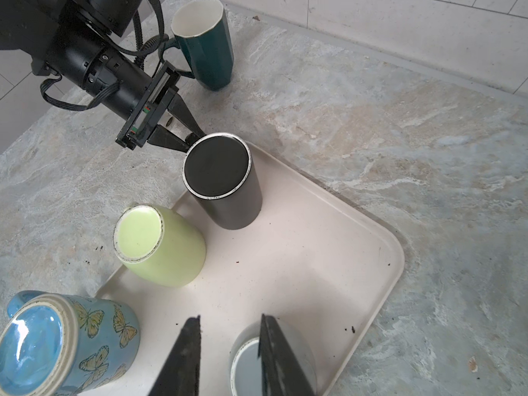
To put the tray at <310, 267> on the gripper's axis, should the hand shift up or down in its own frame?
down

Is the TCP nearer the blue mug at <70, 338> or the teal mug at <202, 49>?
the blue mug

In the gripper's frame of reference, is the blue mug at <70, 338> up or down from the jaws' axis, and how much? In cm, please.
12.6 centimeters down

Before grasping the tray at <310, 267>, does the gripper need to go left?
no

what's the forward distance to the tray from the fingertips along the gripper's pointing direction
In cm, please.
17.1 centimeters

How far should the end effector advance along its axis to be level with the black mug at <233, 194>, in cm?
17.6 centimeters

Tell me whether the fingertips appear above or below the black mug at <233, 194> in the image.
below

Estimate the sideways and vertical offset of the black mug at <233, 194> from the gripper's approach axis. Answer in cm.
0.7 centimeters to the right, 4.4 centimeters down

